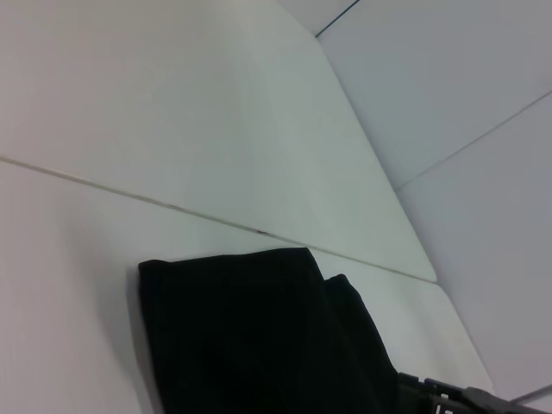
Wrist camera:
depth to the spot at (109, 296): 31.5 centimeters.
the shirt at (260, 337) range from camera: 38.9 centimeters.
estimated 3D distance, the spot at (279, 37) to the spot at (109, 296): 68.0 centimeters.
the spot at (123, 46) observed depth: 48.4 centimeters.
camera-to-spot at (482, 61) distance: 88.7 centimeters.
